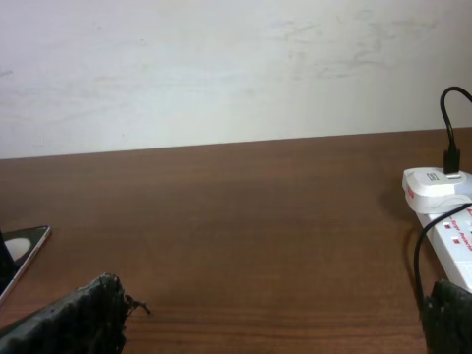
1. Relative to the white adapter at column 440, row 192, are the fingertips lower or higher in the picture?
lower
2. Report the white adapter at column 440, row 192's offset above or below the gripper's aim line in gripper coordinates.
3.3 in down
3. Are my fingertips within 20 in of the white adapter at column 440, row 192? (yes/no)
yes
